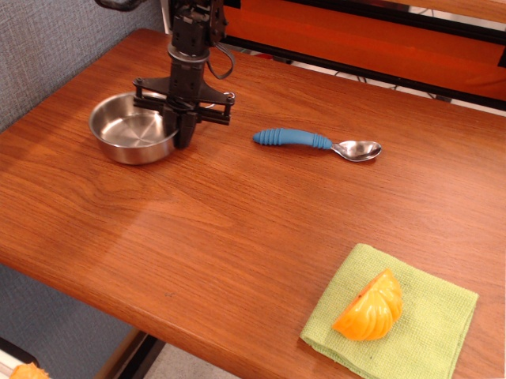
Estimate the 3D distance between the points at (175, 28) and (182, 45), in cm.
1.6
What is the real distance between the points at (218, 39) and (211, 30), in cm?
2.7
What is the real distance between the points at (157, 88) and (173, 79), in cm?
2.2
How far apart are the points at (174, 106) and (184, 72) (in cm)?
4.8
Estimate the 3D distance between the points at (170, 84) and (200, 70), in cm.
3.4
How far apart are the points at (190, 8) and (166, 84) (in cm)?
8.1
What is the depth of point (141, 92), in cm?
49.5
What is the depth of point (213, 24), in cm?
42.2
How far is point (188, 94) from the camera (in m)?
0.474
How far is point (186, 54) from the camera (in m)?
0.444
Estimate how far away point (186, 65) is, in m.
0.452
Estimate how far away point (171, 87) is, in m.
0.470
